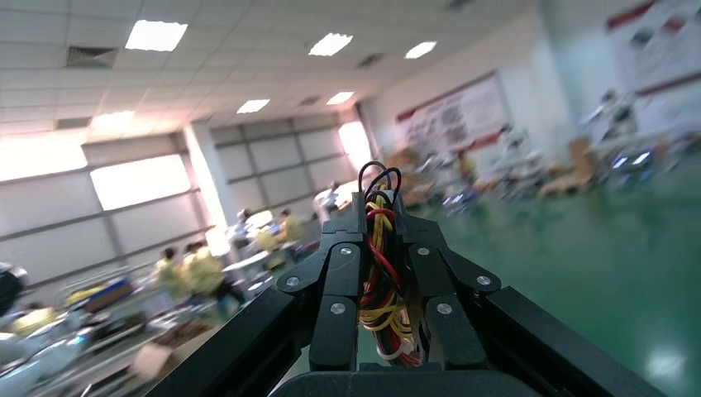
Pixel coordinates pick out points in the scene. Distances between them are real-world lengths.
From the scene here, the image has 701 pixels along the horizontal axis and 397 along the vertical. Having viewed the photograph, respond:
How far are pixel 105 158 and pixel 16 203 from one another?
1.319 meters

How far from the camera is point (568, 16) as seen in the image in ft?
20.402

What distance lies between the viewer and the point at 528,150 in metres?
6.738

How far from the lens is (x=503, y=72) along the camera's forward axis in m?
6.895

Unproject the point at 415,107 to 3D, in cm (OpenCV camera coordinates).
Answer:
(136.9, -208.0, 794.6)

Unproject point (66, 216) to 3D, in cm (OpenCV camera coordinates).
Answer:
(-437.6, 21.4, 544.7)

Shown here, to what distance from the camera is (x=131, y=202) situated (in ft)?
19.729

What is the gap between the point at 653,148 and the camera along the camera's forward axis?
19.110 feet

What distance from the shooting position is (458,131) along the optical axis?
7473 mm

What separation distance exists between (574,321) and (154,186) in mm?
6392

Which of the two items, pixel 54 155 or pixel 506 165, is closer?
pixel 54 155

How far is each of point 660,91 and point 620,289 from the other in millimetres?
4833

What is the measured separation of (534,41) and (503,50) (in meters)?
0.548

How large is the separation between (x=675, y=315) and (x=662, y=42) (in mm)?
5501

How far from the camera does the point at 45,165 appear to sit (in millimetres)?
5411

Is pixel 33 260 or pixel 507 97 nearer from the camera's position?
pixel 33 260

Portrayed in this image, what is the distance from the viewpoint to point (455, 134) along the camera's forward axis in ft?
24.621

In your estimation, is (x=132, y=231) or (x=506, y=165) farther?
(x=506, y=165)

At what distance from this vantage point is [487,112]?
7136mm

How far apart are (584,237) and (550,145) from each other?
3.281m

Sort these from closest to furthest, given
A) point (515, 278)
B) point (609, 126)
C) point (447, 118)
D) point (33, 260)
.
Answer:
point (515, 278) < point (33, 260) < point (609, 126) < point (447, 118)

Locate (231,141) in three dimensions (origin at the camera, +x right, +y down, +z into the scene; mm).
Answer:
(-2440, -1231, 7234)

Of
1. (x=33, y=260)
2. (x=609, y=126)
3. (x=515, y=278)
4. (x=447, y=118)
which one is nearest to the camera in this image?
(x=515, y=278)
